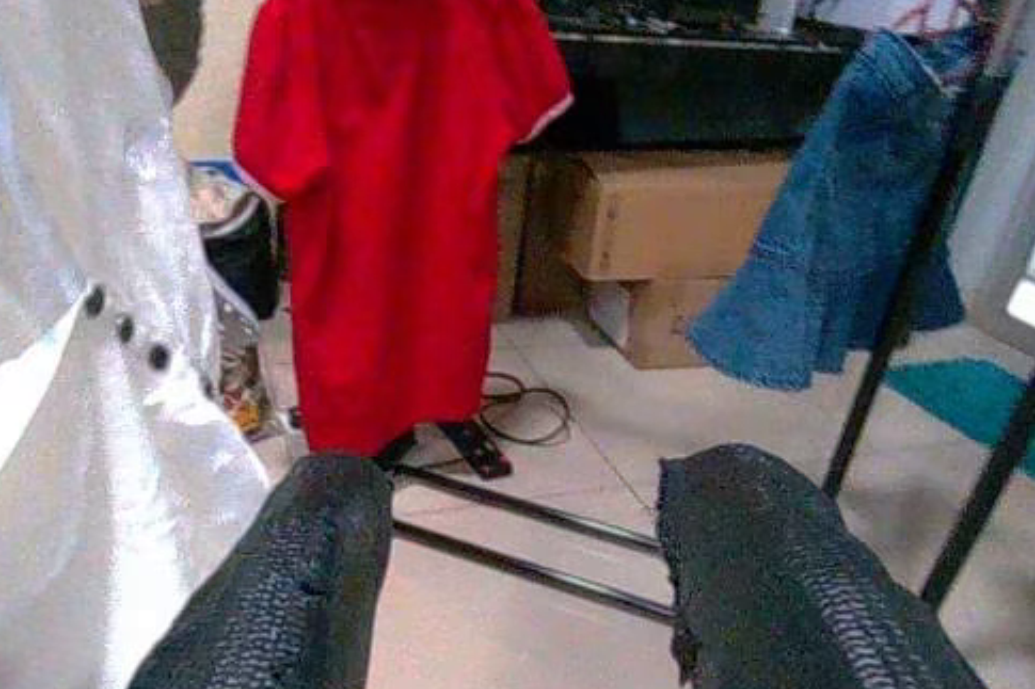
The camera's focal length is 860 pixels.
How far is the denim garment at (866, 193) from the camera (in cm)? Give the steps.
Physical size ~ 40.9 cm
Endpoints: (755, 383), (962, 30)
Size in the image = sqrt((962 - 755)**2 + (383 - 30)**2) = 409 px
Distance from the camera = focal length * physical size / size in the image = 860 * 40.9 / 409 = 86.0 cm
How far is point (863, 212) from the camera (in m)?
0.84
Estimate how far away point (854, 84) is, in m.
0.78
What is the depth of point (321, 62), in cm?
98.8
